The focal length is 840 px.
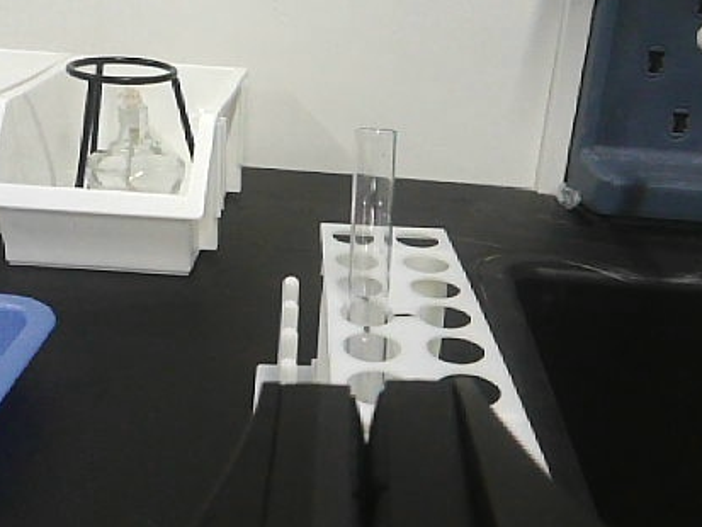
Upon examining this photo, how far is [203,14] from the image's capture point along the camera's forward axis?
0.803 meters

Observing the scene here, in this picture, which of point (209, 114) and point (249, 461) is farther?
point (209, 114)

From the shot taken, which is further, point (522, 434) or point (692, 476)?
point (692, 476)

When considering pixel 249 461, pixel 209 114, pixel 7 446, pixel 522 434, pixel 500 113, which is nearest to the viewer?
pixel 249 461

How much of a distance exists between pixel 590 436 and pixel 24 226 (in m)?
0.479

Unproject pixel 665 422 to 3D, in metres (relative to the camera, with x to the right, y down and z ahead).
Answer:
(0.261, 0.132, 0.708)

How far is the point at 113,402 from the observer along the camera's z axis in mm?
464

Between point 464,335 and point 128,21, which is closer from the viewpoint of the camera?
point 464,335

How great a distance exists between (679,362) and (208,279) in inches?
15.09

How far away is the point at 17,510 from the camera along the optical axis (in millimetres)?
384

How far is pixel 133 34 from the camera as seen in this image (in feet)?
2.665

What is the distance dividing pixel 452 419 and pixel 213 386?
392 millimetres

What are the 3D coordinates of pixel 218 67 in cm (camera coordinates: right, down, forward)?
(-13.1, -19.4, 82.3)

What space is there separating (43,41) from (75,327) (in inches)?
15.72

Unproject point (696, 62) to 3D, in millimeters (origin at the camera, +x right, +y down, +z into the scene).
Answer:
(324, -190, 782)

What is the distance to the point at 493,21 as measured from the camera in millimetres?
800

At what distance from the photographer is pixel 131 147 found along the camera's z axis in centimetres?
66.3

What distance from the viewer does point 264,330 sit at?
1.798 feet

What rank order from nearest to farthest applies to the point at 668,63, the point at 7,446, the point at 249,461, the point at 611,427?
1. the point at 249,461
2. the point at 7,446
3. the point at 611,427
4. the point at 668,63

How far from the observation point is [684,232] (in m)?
0.755

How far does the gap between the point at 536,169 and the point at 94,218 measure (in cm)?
46.2

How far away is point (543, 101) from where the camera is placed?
831mm

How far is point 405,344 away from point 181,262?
0.997 feet
